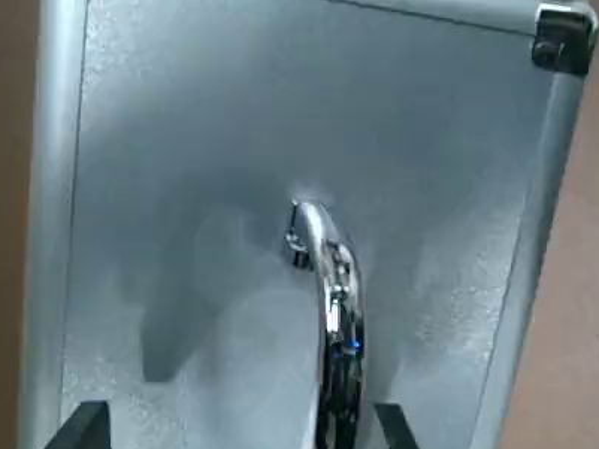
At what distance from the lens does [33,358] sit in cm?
16.2

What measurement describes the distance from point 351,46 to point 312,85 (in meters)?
0.015

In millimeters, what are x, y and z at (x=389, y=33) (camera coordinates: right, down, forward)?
(24, -51, 158)

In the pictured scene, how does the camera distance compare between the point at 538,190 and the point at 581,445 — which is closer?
the point at 538,190

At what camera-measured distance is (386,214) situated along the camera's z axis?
0.553ft

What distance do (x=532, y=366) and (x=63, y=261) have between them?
0.300 meters

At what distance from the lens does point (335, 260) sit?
14.3 cm

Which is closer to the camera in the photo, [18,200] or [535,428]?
[18,200]

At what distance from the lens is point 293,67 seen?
0.513ft

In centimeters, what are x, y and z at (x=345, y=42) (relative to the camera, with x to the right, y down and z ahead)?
(1.2, -4.9, 15.7)

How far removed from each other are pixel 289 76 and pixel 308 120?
1.3 cm

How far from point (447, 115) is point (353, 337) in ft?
0.234

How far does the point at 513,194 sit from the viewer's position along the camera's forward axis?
174mm

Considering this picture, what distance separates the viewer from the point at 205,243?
16.3cm

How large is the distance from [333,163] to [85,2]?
0.077 metres

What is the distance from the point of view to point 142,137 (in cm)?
15.4

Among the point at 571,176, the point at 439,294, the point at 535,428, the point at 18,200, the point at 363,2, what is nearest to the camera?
the point at 363,2

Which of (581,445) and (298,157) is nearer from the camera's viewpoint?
(298,157)

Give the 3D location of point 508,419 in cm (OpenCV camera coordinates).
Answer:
(13.0, 12.3, 36.5)

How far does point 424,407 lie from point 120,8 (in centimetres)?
14.8

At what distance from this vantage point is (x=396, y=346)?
178 mm

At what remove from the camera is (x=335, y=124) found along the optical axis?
16.1cm

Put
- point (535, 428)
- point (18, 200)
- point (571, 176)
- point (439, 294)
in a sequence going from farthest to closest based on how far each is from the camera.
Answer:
point (535, 428) > point (571, 176) > point (18, 200) > point (439, 294)
